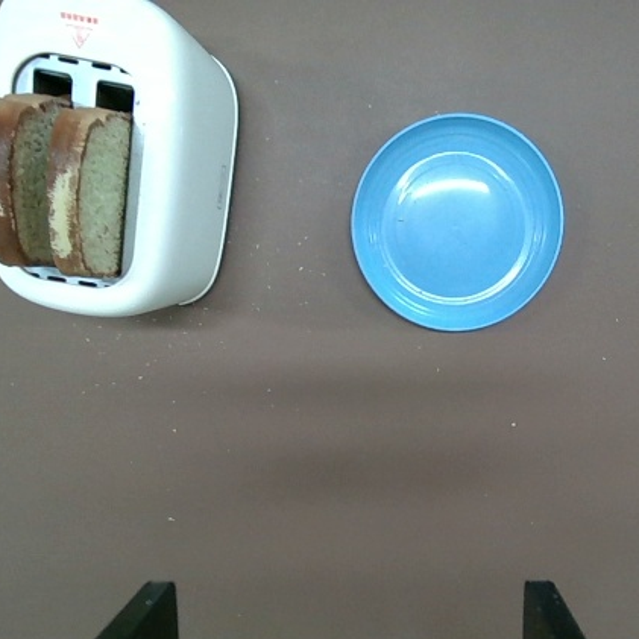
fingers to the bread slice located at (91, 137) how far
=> 31.6 cm
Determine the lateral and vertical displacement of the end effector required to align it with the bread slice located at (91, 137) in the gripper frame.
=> left by 16.6 cm, then up by 18.4 cm
